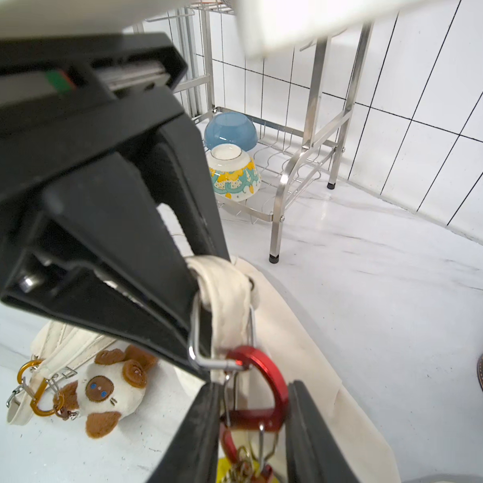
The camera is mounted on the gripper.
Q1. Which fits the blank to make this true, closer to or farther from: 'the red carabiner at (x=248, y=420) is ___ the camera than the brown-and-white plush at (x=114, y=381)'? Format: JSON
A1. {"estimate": "closer to"}

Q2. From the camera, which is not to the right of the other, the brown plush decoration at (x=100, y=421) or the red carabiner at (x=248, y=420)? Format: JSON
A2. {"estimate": "the brown plush decoration"}

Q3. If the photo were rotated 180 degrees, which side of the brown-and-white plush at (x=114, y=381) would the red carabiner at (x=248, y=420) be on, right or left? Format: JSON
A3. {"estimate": "left"}

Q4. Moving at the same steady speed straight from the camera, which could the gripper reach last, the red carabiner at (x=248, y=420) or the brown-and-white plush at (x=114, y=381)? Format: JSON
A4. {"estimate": "the brown-and-white plush"}

